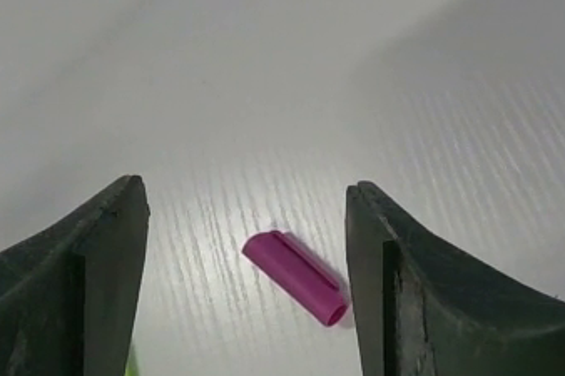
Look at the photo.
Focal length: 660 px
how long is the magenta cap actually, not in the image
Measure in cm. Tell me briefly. Roughly 4.1 cm.
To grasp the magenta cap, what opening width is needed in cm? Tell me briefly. Around 1.4 cm across.
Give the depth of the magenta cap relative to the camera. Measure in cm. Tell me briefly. I'd say 23.1 cm.
